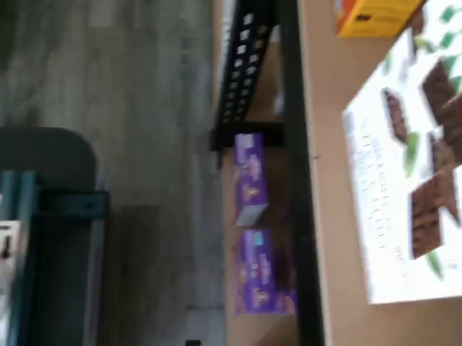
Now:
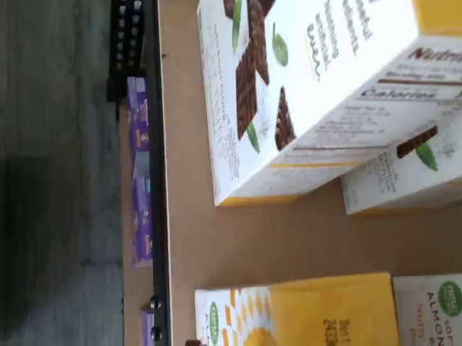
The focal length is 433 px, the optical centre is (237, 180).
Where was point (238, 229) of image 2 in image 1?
[394, 328]
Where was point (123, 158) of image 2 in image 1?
[225, 206]
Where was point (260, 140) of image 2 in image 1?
[446, 271]
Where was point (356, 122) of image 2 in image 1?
out of view
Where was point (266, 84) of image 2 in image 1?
[457, 227]
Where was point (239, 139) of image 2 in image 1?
[414, 258]
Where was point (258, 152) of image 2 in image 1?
[441, 280]
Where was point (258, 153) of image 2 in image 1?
[442, 281]
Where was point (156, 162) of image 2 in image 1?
[304, 252]
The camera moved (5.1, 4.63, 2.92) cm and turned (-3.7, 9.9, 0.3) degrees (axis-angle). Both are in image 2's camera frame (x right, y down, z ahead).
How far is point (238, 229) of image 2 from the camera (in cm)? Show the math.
Same point in image 1: (394, 328)
Lens distortion: small
Corrected for the turn = (394, 328) rotated by (3.7, -9.9, -0.3) degrees = (312, 291)
Disparity in x = 312 - 238 = 74 px
Pixels from centre = 312 - 237 = 75 px
Depth = (focal length · move right - pixels from centre · move ahead) / disparity = (433 · 5.1 - 75 · 2.92) / 74 = (2208.3 - 219) / 74 = 1989.3 / 74 = 26.9 cm
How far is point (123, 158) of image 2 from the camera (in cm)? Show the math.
Same point in image 1: (225, 206)
Lens distortion: small
Corrected for the turn = (225, 206) rotated by (3.7, -9.9, -0.3) degrees = (149, 178)
Disparity in x = 149 - 123 = 26 px
Pixels from centre = 149 - 237 = -88 px
Depth = (focal length · move right - pixels from centre · move ahead) / disparity = (433 · 5.1 - (-88) · 2.92) / 26 = (2208.3 - (-256.96)) / 26 = 2465.26 / 26 = 94.8 cm
